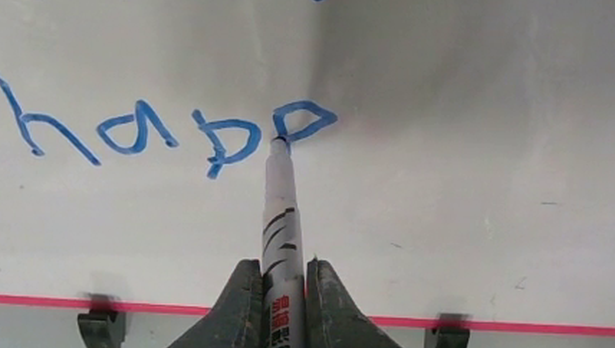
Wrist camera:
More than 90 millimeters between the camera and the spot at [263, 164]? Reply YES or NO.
YES.

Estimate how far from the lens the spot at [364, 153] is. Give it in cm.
Approximately 18.9 centimeters.

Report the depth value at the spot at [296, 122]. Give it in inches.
Approximately 7.1 inches.

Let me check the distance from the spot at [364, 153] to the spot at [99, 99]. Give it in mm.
Approximately 79 millimeters.

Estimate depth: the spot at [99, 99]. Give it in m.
Approximately 0.177 meters.

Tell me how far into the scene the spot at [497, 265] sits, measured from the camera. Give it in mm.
Approximately 231 millimeters.

